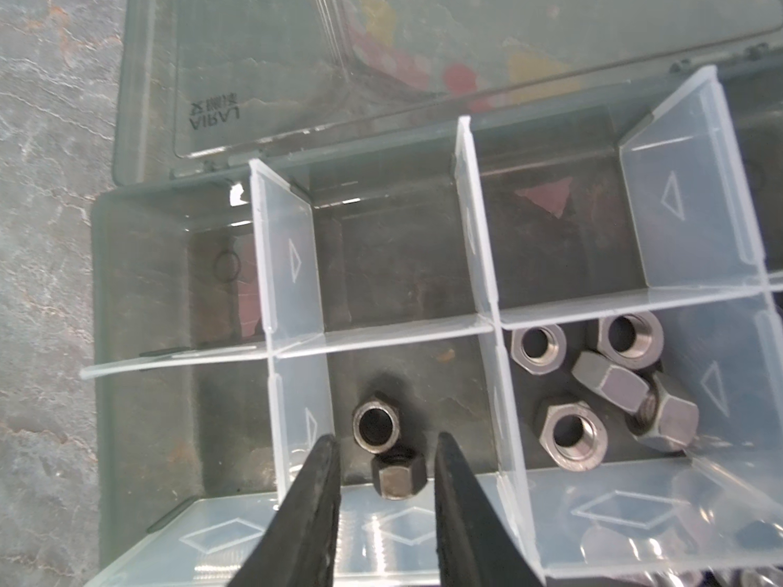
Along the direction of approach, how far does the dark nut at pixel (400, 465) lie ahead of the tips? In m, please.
0.028 m
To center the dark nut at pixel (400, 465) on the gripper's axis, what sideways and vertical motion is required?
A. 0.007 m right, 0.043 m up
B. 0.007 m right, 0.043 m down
B
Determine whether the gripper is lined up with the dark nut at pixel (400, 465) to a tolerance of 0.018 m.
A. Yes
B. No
B
